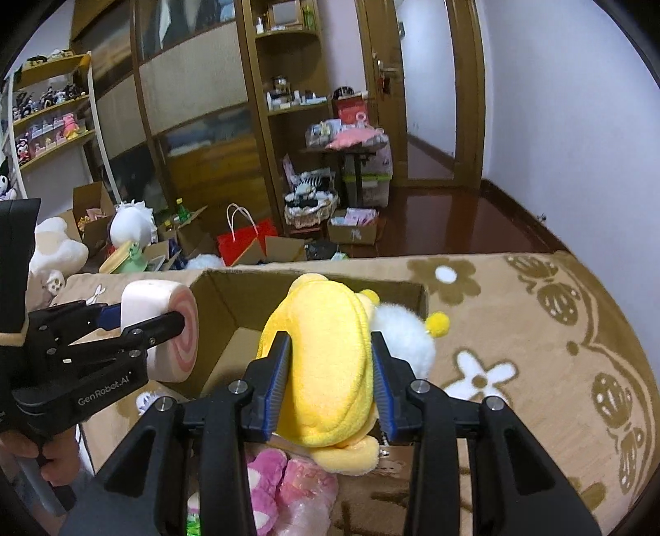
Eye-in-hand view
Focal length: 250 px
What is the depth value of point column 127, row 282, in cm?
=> Its depth is about 48.1 centimetres.
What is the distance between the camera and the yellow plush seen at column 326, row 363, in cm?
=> I'd estimate 9.7 centimetres.
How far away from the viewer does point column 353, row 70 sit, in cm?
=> The camera is 128.4 centimetres from point column 353, row 70.
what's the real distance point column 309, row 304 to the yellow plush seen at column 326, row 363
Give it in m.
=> It comes to 0.033 metres.
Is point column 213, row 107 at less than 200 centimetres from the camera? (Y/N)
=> Y
